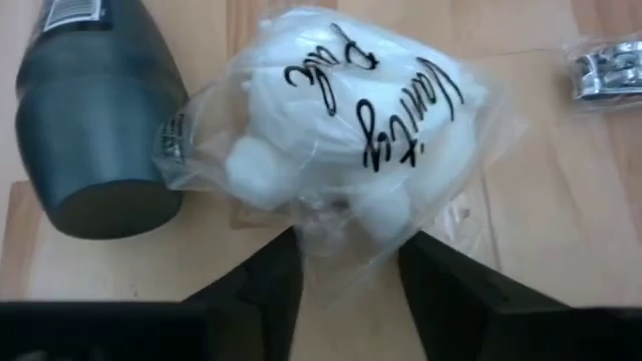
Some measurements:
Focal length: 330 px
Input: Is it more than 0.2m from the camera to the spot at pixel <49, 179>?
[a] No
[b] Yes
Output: [a]
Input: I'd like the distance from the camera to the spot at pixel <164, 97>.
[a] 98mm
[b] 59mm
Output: [a]
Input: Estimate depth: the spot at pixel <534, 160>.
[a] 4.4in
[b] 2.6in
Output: [a]
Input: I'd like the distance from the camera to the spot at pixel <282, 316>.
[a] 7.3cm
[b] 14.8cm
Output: [a]
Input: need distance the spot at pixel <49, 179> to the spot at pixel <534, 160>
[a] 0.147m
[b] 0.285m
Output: [a]
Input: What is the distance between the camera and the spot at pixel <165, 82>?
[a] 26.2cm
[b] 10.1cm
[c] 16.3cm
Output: [b]
